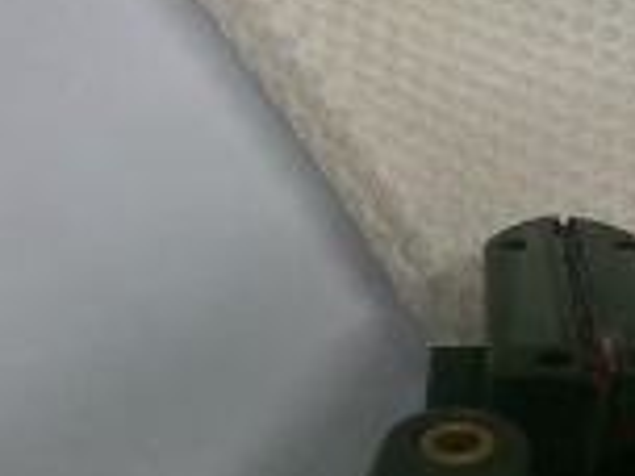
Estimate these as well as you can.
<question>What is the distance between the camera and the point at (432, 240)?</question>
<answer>114 mm</answer>
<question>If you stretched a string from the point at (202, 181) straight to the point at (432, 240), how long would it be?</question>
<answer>33 mm</answer>
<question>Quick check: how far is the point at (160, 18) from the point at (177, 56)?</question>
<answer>7 mm</answer>
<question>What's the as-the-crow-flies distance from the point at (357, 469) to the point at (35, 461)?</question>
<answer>37 mm</answer>
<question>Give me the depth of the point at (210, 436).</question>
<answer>111 mm</answer>
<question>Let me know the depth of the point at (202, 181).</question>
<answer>126 mm</answer>
